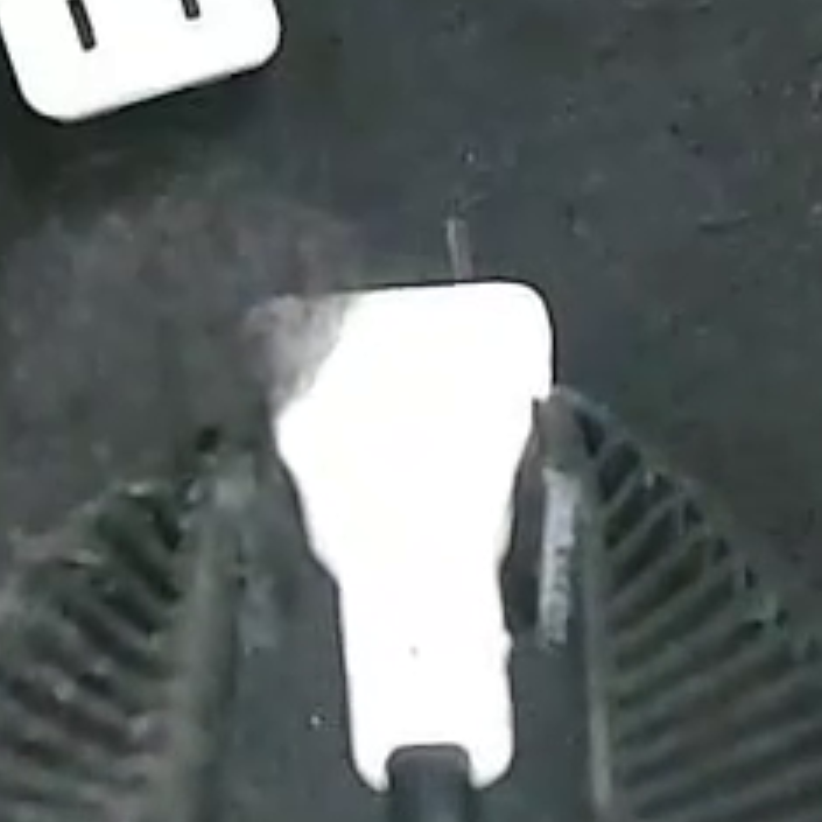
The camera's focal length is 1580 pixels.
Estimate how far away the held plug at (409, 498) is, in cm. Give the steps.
Actual size ≈ 3.4 cm
Edges: (409, 288), (409, 743)
Size in the image = 743 - 288 = 455 px
Depth = focal length * actual size / size in the image = 1580 * 3.4 / 455 = 11.8 cm
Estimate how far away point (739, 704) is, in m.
0.094
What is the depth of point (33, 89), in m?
0.179
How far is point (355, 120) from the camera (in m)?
0.197
